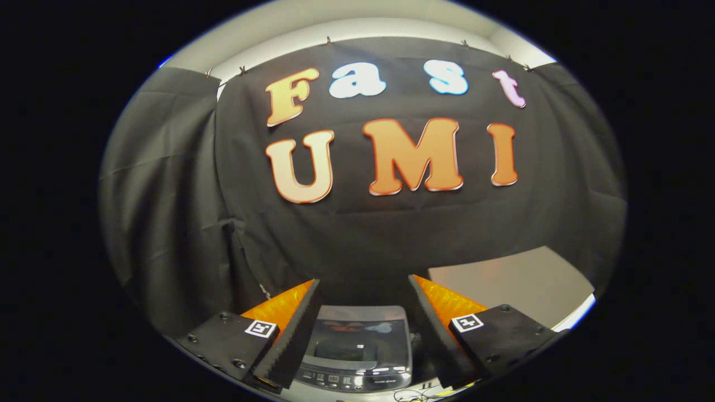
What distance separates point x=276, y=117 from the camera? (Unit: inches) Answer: 23.6in
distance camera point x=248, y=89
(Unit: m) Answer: 0.529m
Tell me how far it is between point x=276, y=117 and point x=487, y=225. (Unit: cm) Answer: 104.4cm
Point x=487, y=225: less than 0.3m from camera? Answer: no
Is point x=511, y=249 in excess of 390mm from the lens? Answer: yes
